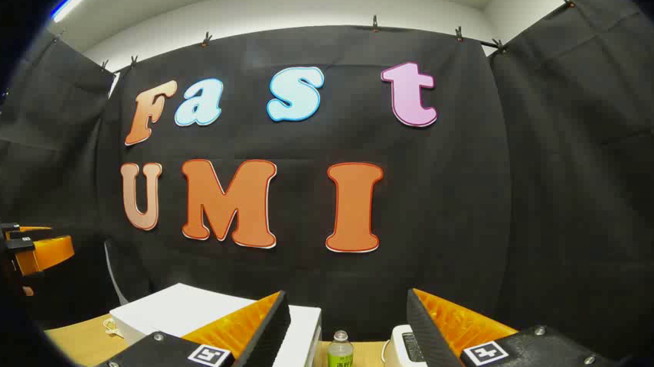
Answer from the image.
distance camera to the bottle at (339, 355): 16.4 in
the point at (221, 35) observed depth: 37.4 in
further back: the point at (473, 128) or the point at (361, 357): the point at (473, 128)
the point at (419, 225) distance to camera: 27.4 in
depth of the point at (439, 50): 30.3 in
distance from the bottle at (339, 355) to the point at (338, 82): 35.3 in
